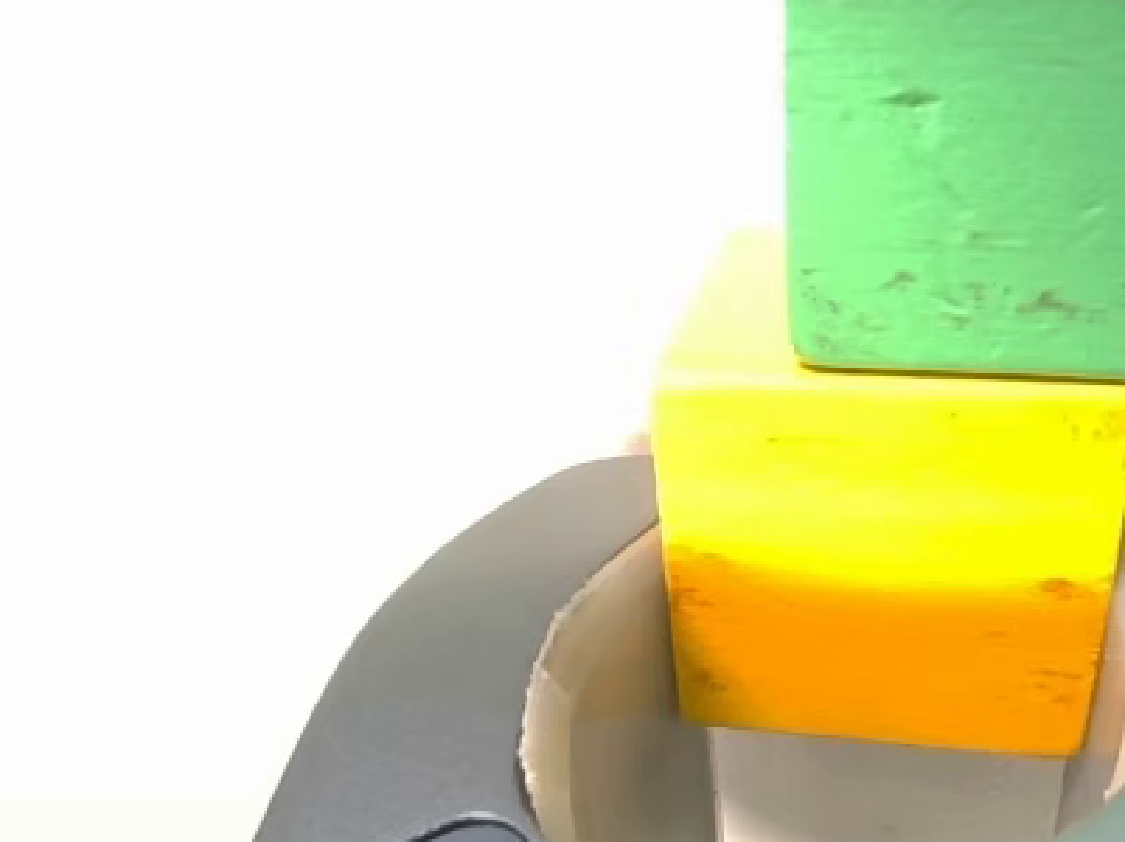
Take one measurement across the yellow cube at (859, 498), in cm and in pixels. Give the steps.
Real span ≈ 3.9 cm
Edges: (654, 465), (1122, 541)
Span in pixels = √((1122 − 654)² + (541 − 465)²) = 474 px
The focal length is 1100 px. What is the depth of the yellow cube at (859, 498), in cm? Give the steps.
Distance = focal length × real span ÷ span in pixels = 1100 × 3.9 ÷ 474 = 9.1 cm
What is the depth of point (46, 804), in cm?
22.5
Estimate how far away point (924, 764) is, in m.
0.164
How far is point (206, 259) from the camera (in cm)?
14.3
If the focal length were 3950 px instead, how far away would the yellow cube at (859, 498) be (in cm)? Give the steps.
Distance = focal length × real span ÷ span in pixels = 3950 × 3.9 ÷ 474 = 32.5 cm
